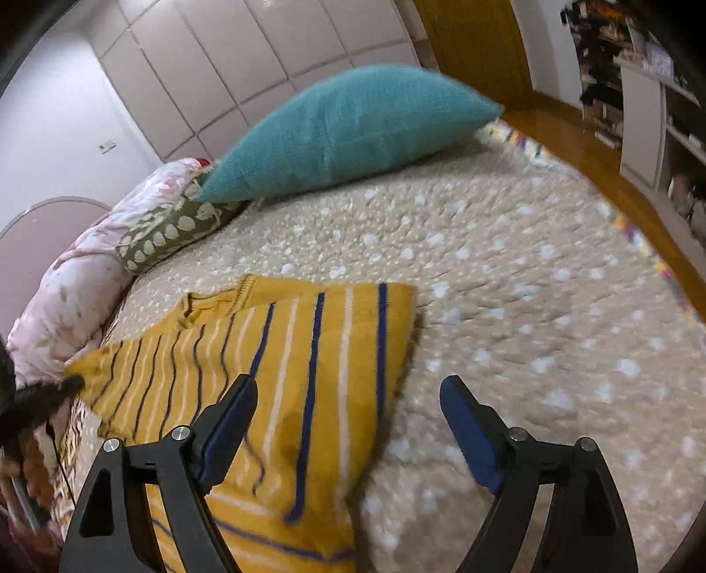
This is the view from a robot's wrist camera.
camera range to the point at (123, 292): 22.0 in
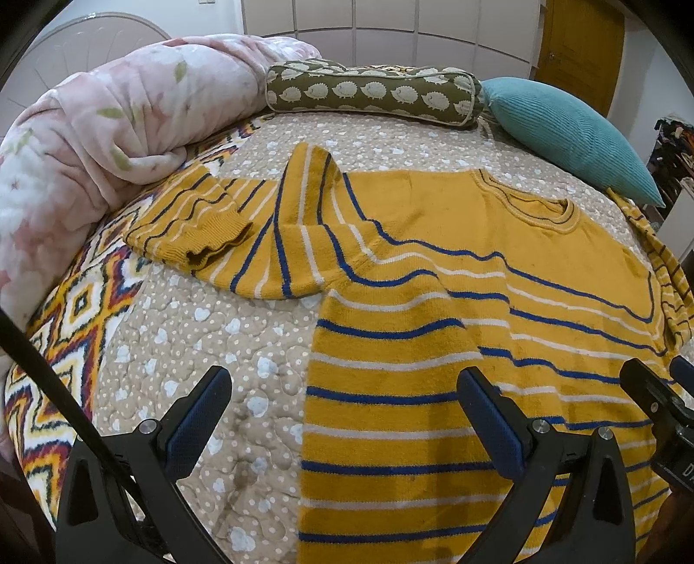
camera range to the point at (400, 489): 4.4 in
